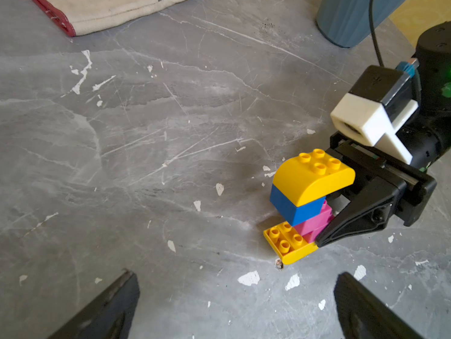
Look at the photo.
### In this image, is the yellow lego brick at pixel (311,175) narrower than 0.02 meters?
Nope.

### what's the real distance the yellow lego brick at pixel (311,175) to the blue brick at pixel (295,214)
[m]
0.031 meters.

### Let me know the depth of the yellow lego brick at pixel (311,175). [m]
0.158 meters.

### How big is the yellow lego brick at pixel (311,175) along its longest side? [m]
0.053 meters.

